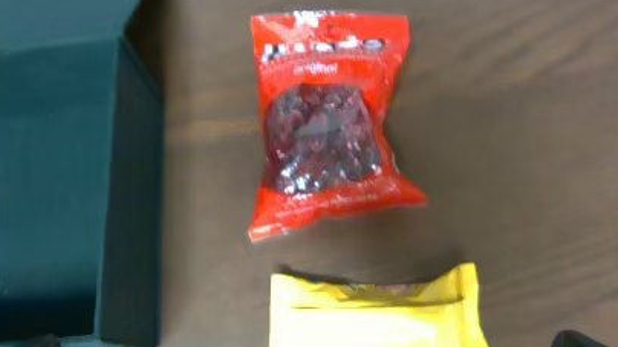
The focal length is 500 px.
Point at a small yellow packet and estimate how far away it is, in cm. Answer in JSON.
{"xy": [349, 329], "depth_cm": 28.0}
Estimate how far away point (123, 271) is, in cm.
27.1
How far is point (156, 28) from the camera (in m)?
0.40
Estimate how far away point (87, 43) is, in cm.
30.7
